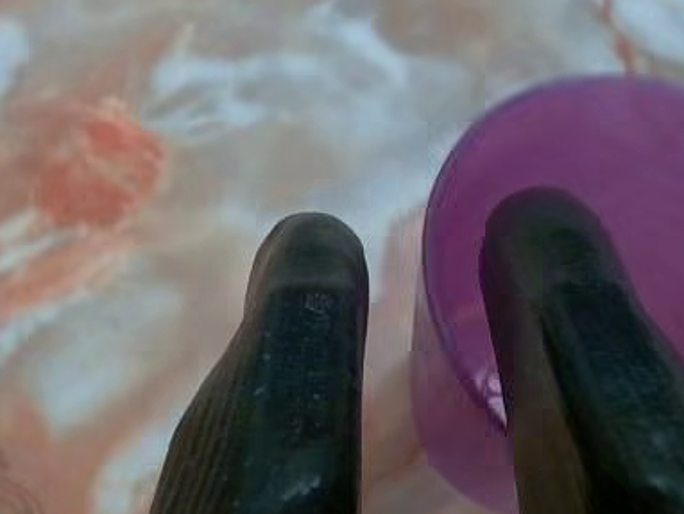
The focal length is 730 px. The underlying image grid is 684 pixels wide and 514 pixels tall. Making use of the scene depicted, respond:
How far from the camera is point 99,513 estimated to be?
0.164m

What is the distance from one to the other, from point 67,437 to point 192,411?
11.4 cm

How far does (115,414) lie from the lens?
0.567 feet

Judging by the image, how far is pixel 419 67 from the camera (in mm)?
223

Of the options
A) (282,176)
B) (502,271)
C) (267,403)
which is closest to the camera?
(267,403)

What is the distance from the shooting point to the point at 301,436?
0.204 feet

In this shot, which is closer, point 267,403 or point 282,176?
point 267,403

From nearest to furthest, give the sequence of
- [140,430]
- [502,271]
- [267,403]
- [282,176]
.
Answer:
[267,403] → [502,271] → [140,430] → [282,176]

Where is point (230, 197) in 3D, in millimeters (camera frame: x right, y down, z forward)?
(-31, -16, 199)

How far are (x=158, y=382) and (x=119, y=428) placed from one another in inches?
0.52

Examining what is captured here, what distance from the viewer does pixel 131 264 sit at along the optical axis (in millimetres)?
189

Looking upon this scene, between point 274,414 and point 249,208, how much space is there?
0.454 feet

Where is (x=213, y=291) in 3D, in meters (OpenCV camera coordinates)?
(-0.033, 0.009, 0.187)

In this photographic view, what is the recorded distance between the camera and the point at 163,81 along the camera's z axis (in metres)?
0.215

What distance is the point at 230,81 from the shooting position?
0.217m

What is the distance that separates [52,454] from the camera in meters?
0.169

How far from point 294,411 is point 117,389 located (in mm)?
123

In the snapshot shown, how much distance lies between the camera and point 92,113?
0.209 metres

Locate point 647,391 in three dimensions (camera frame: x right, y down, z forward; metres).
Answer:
(0.026, 0.012, 0.062)

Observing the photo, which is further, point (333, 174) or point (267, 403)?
point (333, 174)

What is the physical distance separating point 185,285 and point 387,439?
64mm

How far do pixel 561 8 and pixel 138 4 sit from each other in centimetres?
14.0
